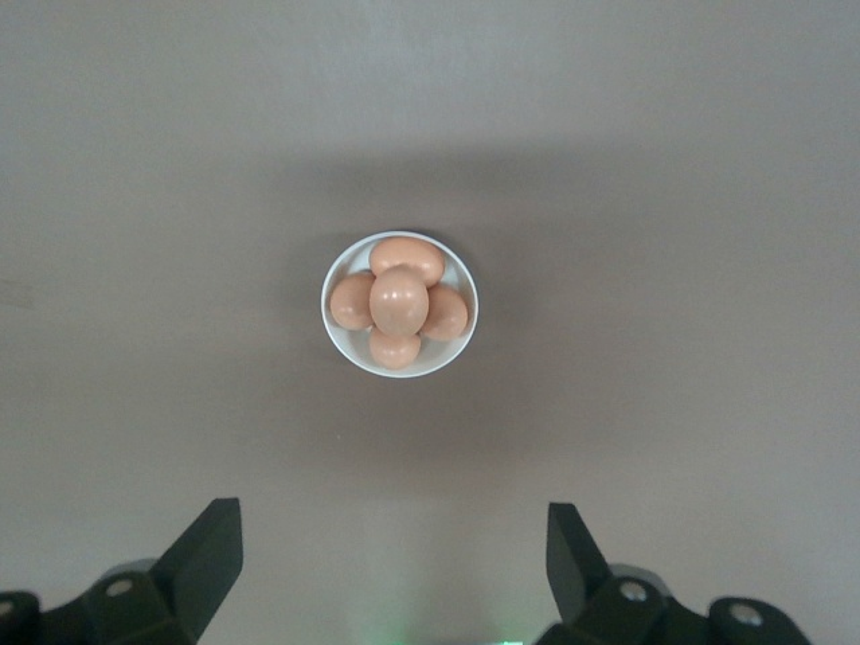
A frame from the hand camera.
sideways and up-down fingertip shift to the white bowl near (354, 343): Left by 50mm and up by 15mm
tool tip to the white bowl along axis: 258mm
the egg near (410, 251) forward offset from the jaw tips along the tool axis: 231mm
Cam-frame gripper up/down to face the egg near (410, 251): Up
